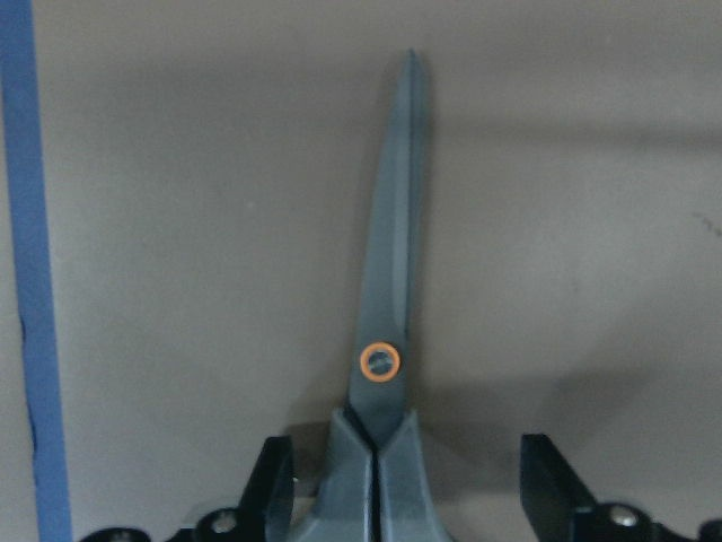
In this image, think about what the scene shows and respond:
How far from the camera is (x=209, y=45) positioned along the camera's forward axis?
13.9 cm

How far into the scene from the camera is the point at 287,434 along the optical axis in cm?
15.1

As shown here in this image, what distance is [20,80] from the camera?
14.0 centimetres

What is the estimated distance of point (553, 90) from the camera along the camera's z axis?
141 mm

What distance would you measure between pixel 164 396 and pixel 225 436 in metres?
0.021

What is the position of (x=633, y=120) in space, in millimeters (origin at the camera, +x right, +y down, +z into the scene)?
(73, -41, 142)

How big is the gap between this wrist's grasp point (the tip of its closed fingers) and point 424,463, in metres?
0.010

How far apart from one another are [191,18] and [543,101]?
0.097 m

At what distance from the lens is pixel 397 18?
0.139 meters

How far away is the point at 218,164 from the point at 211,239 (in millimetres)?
21

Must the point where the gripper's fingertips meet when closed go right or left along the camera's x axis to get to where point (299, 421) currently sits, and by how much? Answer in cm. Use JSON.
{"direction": "left", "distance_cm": 3.1}

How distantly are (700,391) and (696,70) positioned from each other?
0.090 metres

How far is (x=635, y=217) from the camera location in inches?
5.70

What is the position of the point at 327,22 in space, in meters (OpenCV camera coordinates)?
(-0.010, -0.066, 0.139)

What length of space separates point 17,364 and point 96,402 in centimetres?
2.5

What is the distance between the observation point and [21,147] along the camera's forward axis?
142 mm

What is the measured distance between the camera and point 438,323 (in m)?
0.148

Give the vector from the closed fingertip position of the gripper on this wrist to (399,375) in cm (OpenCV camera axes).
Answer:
(-0.3, -3.0, -2.0)

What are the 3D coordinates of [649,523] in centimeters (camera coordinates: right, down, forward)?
(5.8, 5.2, 10.6)

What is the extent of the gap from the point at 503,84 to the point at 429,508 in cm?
11.6

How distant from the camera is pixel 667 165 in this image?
143 millimetres
